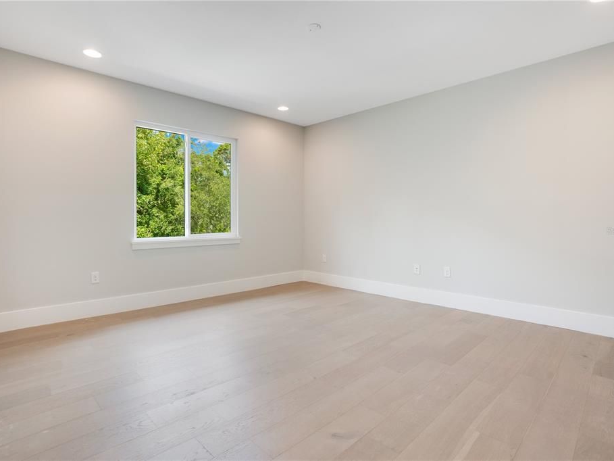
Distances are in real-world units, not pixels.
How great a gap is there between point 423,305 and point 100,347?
3.28 metres

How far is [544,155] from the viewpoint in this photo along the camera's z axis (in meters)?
3.31

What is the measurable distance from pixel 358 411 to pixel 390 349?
94 cm

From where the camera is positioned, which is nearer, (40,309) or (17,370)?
(17,370)

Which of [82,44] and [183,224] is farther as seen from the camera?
[183,224]

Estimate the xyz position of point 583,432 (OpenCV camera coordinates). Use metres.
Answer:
(1.34, 0.97, 1.68)

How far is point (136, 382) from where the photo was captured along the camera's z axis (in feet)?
6.87

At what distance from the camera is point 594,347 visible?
2.77m

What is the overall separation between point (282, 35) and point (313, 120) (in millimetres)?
2480

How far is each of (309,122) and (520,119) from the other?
2857mm

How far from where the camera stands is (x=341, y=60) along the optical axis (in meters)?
3.17

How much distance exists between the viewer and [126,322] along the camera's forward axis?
130 inches

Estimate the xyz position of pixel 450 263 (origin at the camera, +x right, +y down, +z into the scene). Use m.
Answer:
(1.65, 0.38, 3.96)

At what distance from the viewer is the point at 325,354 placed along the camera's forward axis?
2.56 meters

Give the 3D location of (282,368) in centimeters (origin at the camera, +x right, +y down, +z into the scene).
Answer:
(-17, 94, 231)

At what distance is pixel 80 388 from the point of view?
202 cm

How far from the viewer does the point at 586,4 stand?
239cm

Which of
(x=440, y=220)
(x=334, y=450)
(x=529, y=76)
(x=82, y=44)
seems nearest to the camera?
(x=334, y=450)

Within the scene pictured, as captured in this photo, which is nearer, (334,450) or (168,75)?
(334,450)

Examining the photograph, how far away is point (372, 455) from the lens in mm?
1478

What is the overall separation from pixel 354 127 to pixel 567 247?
9.53 feet

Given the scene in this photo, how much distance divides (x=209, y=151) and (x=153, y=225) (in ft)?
4.03

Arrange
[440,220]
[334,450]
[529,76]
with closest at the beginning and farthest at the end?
[334,450]
[529,76]
[440,220]
